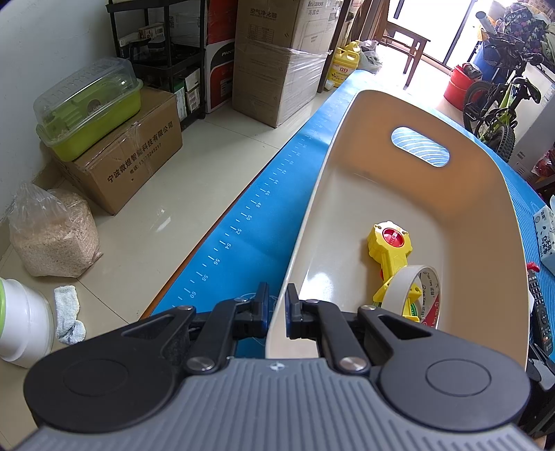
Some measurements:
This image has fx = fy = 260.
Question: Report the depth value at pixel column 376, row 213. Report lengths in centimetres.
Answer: 29.8

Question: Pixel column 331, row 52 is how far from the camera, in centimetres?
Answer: 102.0

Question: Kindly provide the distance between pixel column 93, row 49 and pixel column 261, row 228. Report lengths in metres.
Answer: 0.991

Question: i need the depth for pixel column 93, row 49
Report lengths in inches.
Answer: 23.3

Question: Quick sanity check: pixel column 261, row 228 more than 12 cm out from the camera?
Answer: Yes.

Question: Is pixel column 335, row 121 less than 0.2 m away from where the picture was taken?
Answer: No.

